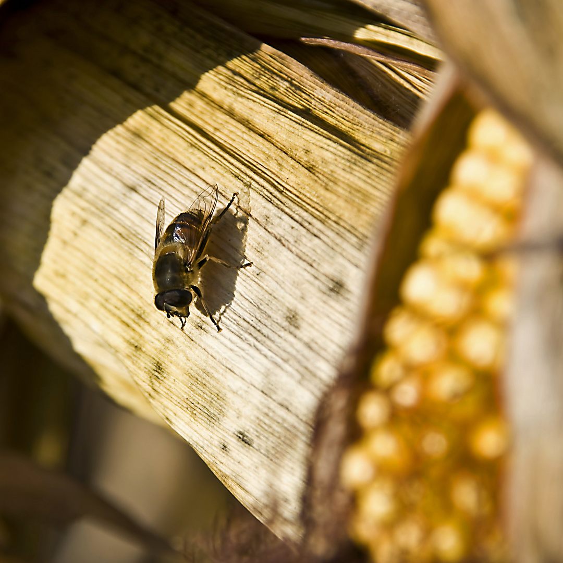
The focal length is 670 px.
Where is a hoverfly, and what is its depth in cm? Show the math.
Pixel: (185, 255)
Edge pixels: (168, 318), (204, 190)
Size in pixels = √((204 - 168)² + (318 - 190)²) = 133 px
Actual size ≈ 1.4 cm
Depth = focal length × actual size / size in pixels = 670 × 1.4 / 133 = 7.1 cm
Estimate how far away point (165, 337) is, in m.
0.068
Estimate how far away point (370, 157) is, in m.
0.063
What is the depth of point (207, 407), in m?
0.066
